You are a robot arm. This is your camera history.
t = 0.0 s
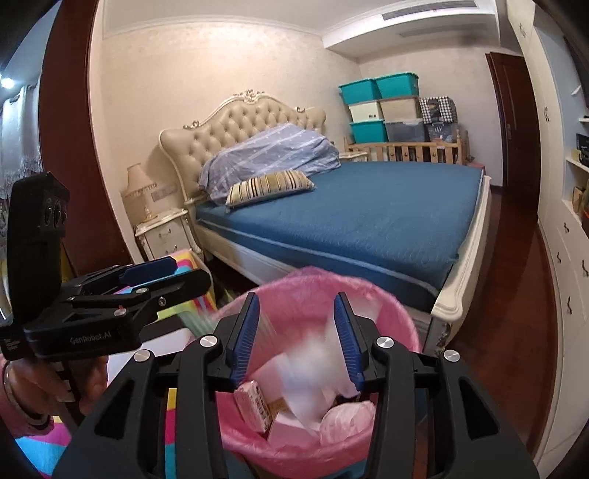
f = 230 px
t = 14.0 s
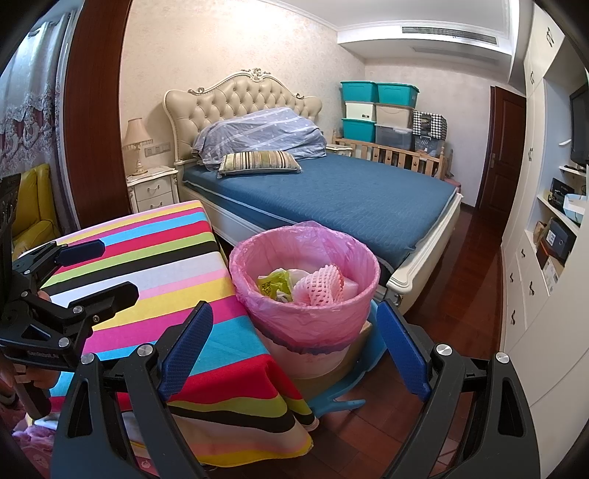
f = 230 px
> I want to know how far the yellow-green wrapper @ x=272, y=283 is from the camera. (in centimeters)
It's 37.0 centimeters away.
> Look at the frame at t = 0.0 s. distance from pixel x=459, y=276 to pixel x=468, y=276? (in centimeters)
4.1 centimeters
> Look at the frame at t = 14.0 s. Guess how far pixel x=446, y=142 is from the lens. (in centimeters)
Looks like 276.5 centimeters.
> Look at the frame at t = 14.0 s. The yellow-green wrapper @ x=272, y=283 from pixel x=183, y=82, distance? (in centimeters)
Close to 224.2 centimeters.
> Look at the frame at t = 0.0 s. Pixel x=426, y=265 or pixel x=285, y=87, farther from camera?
It would be pixel x=285, y=87.
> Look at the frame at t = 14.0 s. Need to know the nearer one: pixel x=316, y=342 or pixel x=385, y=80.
Pixel x=316, y=342 is nearer.
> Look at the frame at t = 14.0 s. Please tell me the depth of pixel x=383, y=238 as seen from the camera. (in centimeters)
I'd say 75.4 centimeters.
